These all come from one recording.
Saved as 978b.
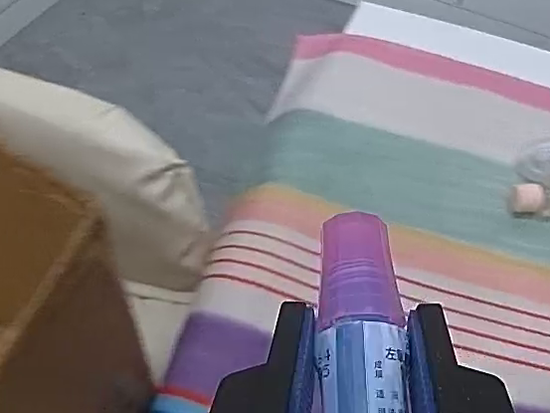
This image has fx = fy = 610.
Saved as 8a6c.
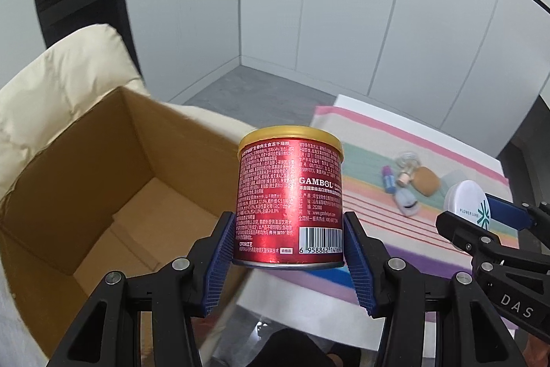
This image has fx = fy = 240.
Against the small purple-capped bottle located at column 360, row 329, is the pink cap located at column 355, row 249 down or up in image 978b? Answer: up
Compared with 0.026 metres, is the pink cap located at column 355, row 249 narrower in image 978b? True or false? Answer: true
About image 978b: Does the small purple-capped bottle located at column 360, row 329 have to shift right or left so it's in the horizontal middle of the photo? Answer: left
